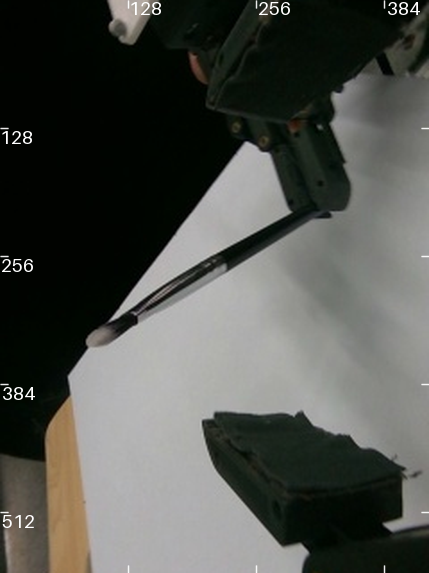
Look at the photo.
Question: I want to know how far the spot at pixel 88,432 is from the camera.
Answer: about 44.0 cm

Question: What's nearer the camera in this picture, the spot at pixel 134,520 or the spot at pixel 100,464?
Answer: the spot at pixel 134,520

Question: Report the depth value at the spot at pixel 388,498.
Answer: about 7.3 cm

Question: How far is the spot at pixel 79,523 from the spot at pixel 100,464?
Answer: about 7.9 cm

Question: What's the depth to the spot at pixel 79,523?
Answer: about 40.8 cm

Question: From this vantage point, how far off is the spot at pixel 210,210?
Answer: about 47.3 cm

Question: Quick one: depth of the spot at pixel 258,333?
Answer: about 32.3 cm

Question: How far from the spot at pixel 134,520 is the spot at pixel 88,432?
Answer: about 14.3 cm

